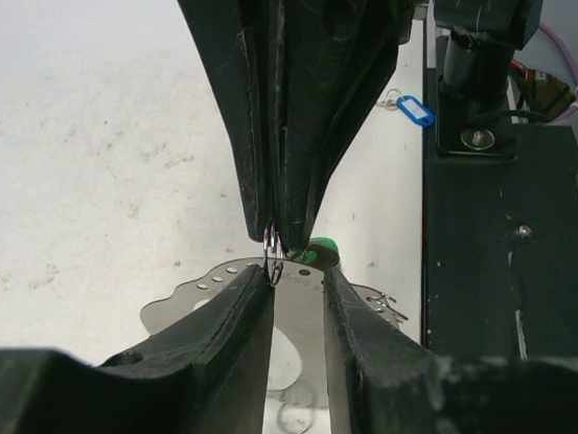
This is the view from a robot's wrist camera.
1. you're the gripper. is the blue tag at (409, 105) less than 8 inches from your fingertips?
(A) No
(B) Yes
A
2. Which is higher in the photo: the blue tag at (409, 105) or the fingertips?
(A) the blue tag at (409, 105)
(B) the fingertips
A
